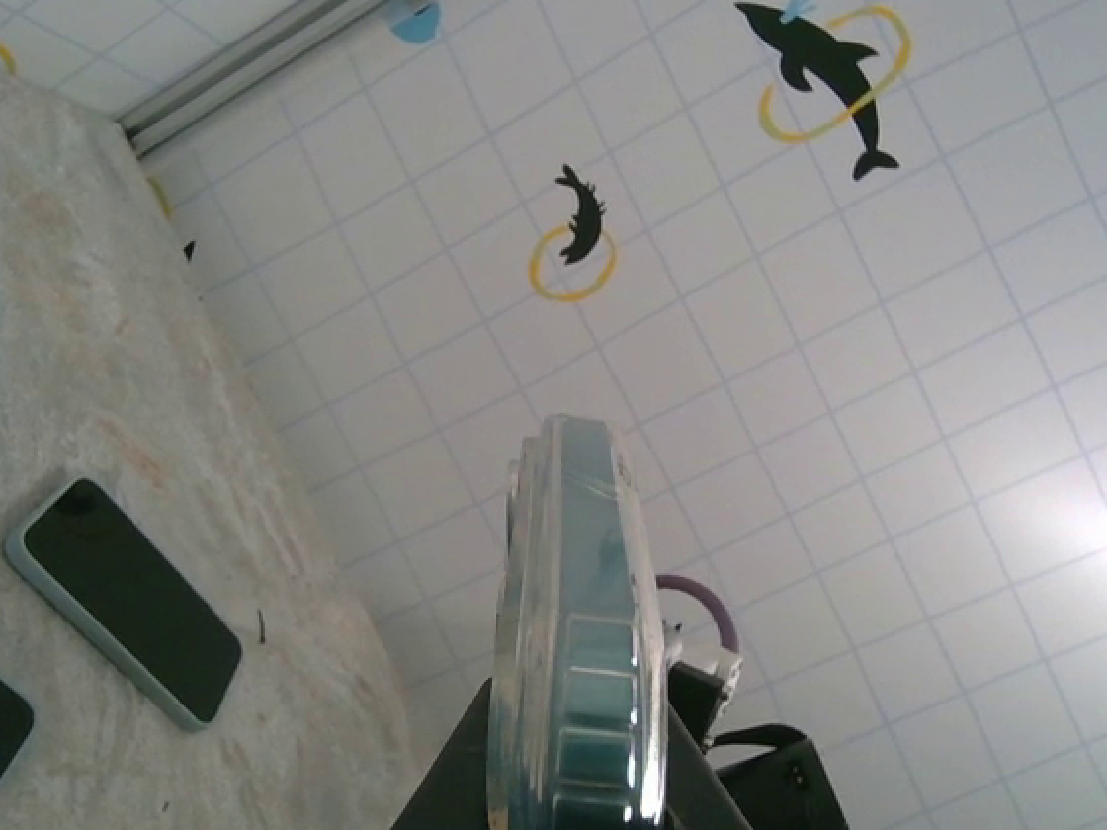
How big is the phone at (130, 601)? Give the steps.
Physical size ≈ 14.7 cm
Edge pixels: (37, 508), (225, 695)
Apparent size = √((225 − 37)² + (695 − 508)²) = 265 px
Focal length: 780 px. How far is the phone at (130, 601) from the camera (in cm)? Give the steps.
Distance = focal length × physical size ÷ apparent size = 780 × 14.7 ÷ 265 = 43.3 cm
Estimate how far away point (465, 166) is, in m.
0.694
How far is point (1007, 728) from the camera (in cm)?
70.2
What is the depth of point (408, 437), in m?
0.731
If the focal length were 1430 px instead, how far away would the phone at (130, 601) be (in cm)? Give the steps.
Distance = focal length × physical size ÷ apparent size = 1430 × 14.7 ÷ 265 = 79.3 cm
